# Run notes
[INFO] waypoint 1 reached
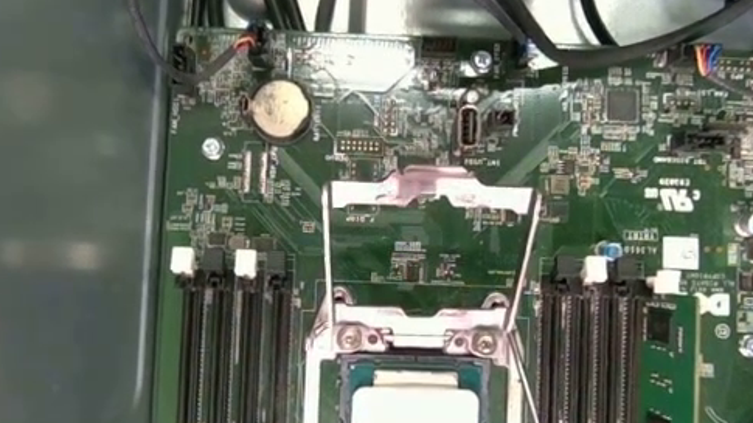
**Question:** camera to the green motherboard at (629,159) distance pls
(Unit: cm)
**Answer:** 22 centimeters.

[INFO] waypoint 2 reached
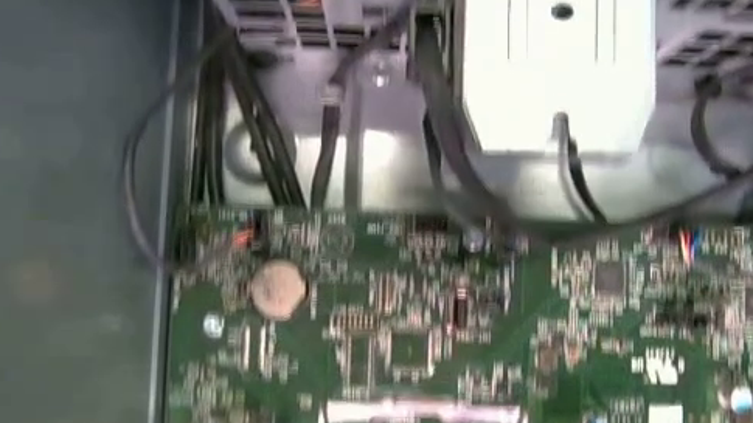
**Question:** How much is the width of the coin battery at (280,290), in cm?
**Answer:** 2 centimeters.

